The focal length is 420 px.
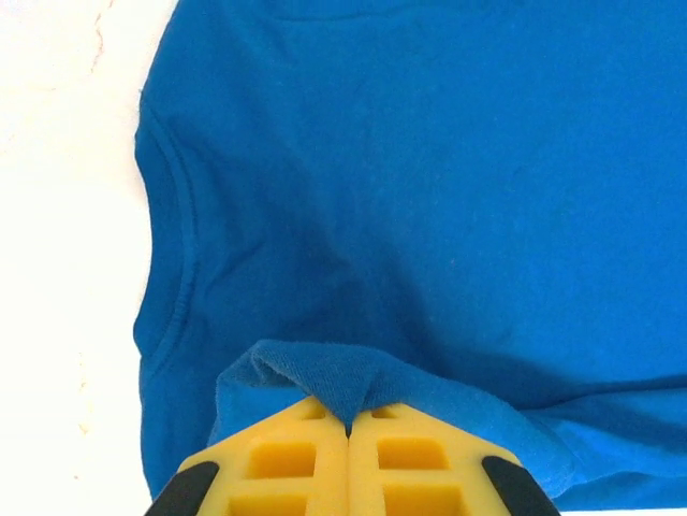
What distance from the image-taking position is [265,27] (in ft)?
0.78

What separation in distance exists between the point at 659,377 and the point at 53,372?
0.34 meters

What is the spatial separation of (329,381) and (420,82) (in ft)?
0.69

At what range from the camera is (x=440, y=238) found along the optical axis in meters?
0.24

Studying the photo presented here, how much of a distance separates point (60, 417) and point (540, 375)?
26.3 centimetres

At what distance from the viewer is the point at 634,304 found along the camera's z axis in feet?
0.81

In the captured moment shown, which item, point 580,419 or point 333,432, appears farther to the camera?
point 580,419

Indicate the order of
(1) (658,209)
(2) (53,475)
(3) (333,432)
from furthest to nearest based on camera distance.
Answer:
(1) (658,209) > (2) (53,475) > (3) (333,432)

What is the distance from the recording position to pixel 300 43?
241mm

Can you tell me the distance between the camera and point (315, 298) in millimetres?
232

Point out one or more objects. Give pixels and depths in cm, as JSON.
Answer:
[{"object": "bare counter", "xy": [64, 215], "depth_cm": 22.9}, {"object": "t-shirt", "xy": [429, 194], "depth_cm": 24.1}]

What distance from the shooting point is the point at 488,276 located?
0.785 ft

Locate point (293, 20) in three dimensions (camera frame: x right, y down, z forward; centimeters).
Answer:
(-2.9, -13.6, 24.1)

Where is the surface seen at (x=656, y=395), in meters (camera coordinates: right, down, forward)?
(0.179, 0.079, 0.239)

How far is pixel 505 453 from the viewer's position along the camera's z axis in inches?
2.57

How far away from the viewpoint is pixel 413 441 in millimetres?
71

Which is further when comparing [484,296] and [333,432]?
[484,296]

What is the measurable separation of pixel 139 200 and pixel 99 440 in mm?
130
